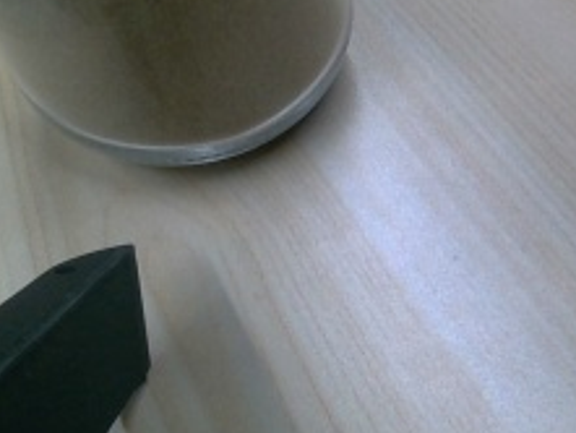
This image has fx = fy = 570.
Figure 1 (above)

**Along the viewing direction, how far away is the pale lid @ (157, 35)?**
11.8 cm

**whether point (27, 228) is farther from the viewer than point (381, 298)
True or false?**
true

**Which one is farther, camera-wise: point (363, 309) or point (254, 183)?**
point (254, 183)

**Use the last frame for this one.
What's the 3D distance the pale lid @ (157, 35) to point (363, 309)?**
7.3 cm

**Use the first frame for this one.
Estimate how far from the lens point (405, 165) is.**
14.6 cm

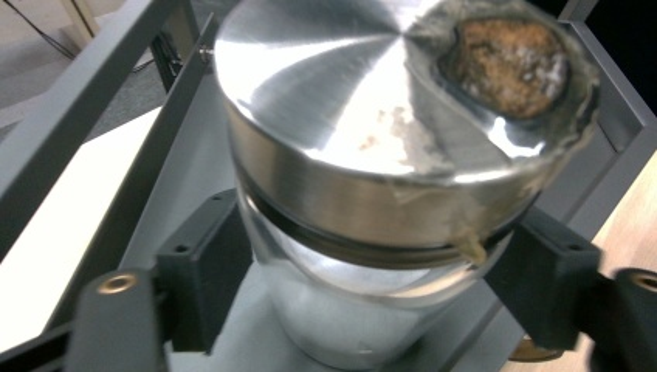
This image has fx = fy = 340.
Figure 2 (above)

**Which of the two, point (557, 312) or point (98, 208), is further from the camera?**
point (98, 208)

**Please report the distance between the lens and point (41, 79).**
163.0 cm

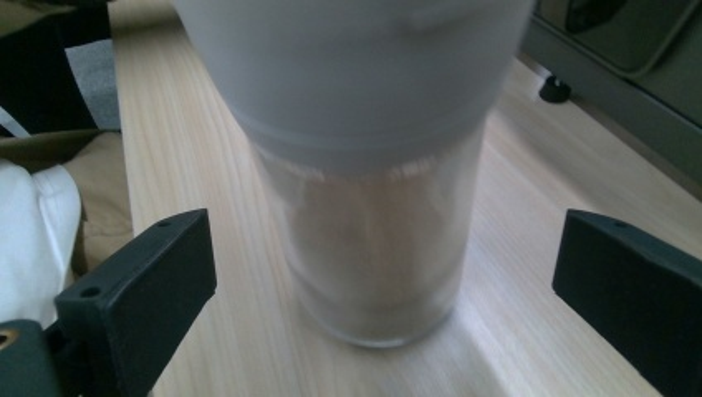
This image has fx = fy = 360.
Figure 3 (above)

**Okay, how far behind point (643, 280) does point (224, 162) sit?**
11.2 cm

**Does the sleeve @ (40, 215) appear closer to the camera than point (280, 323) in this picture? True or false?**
false

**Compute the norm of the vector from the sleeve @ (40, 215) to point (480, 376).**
24.0 cm

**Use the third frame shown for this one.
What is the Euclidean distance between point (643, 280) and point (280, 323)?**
11.0 cm

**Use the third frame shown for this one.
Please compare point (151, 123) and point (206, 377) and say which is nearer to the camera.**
point (206, 377)

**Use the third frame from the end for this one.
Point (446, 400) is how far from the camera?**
11.6 cm

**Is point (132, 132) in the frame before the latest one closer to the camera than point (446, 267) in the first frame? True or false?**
false

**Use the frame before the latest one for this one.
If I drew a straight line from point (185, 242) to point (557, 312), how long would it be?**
8.3 cm

